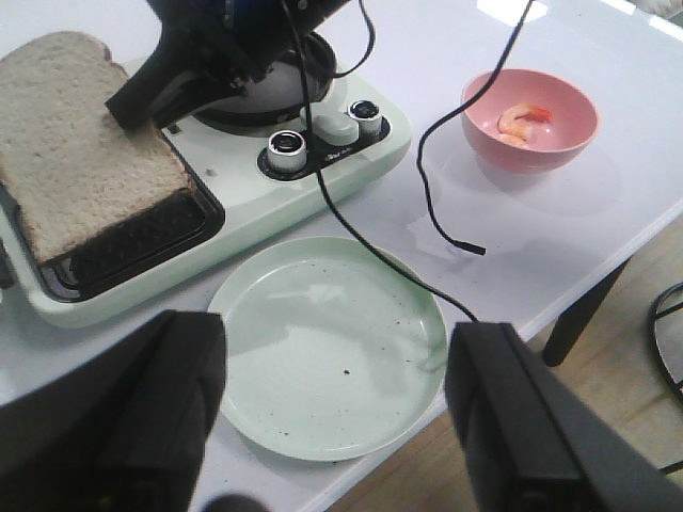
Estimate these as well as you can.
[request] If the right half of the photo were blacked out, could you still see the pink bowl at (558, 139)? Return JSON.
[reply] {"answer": "no"}
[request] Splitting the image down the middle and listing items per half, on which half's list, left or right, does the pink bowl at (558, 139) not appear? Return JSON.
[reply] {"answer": "left"}
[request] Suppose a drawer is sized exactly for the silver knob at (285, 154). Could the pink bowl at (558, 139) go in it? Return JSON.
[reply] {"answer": "no"}
